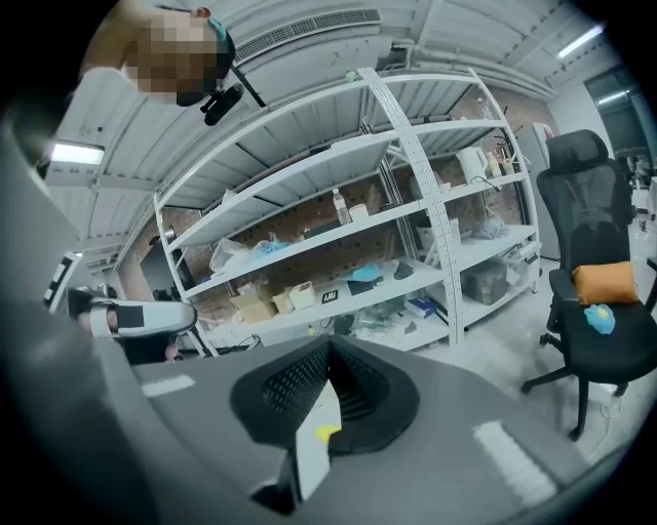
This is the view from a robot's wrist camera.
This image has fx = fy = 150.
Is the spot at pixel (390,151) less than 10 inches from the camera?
No

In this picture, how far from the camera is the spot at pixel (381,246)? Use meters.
Approx. 1.369 meters

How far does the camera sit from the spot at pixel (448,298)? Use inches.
Approx. 30.3 inches

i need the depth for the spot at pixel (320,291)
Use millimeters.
Approx. 1161 millimeters

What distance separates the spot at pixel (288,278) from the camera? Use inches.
Approx. 60.9 inches

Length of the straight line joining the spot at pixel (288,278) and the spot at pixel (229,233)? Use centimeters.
Approx. 78.8 centimeters

